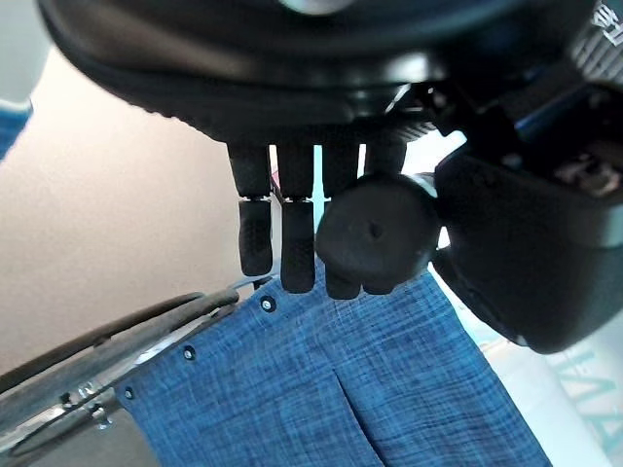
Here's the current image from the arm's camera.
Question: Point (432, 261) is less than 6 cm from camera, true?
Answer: nope

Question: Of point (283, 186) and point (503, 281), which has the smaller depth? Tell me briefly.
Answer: Point (503, 281) is nearer.

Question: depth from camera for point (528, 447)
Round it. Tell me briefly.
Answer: Point (528, 447) sits about 16 cm away.

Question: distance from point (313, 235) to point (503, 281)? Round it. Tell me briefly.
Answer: ~7 cm

